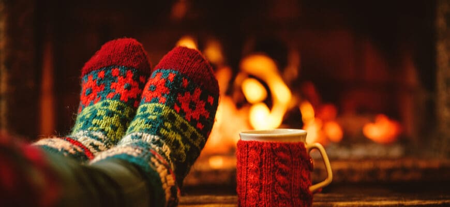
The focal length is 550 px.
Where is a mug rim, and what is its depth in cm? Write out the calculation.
Pixel: (274, 134)
Endpoints: (239, 135), (306, 134)
Span in the image = √((306 − 239)² + (135 − 134)²) = 67 px
True span ≈ 8.1 cm
Distance from the camera = focal length × true span ÷ span in the image = 550 × 8.1 ÷ 67 = 66.5 cm
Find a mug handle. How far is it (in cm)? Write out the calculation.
Pixel: (326, 166)
Endpoints: (317, 143), (323, 187)
Span in the image = √((323 − 317)² + (187 − 143)²) = 44 px
True span ≈ 5.4 cm
Distance from the camera = focal length × true span ÷ span in the image = 550 × 5.4 ÷ 44 = 67.5 cm
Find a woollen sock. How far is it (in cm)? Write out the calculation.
Pixel: (105, 99)
Endpoints: (73, 157), (137, 41)
Span in the image = √((137 − 73)² + (157 − 41)²) = 132 px
True span ≈ 21.6 cm
Distance from the camera = focal length × true span ÷ span in the image = 550 × 21.6 ÷ 132 = 90.0 cm
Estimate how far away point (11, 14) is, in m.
1.220
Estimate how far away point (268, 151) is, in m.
0.651
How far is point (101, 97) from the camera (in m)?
0.890
